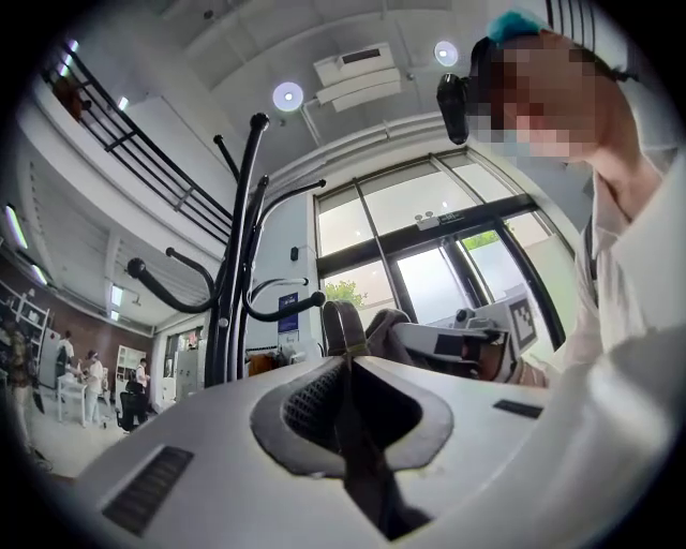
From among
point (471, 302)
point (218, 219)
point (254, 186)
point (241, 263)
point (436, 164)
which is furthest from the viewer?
point (254, 186)

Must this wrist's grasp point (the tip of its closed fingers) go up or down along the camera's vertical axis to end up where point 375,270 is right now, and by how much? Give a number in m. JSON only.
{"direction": "up", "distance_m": 0.115}

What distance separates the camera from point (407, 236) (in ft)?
6.432

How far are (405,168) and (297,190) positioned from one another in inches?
134.17

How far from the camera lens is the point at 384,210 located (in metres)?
2.476

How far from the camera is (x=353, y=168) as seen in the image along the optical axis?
2783mm

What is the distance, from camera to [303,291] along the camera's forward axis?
1.830m

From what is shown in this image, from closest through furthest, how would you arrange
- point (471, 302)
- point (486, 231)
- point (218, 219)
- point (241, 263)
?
point (241, 263), point (471, 302), point (486, 231), point (218, 219)

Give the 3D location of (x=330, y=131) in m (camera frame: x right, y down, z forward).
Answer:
(-0.375, -3.289, 2.953)

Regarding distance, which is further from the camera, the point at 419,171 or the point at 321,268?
the point at 419,171

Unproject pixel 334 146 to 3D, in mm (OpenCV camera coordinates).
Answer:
(-225, -2387, 2514)

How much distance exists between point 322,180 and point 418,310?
5.266ft

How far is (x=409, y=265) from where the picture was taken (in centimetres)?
187.0

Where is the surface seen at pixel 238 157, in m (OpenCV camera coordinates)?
(-2.351, -2.574, 2.649)

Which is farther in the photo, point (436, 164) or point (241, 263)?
point (436, 164)

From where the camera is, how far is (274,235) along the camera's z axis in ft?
8.408

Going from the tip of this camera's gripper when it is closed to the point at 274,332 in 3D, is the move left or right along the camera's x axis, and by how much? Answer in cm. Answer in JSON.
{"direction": "left", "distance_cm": 83.6}

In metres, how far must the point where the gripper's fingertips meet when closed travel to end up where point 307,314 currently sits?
1.668

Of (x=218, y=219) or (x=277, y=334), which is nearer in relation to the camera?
(x=277, y=334)

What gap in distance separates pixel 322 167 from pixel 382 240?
206.5cm

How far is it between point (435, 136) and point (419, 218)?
2150 millimetres

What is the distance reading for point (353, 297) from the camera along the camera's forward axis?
1.939 m

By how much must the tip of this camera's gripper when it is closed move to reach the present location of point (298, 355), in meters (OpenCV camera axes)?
(-0.417, 0.620, 1.143)

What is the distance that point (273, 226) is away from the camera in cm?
270.7

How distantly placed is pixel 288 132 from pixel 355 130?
59.60 inches

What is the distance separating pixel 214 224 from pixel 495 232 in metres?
3.933

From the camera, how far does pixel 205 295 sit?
2335 mm
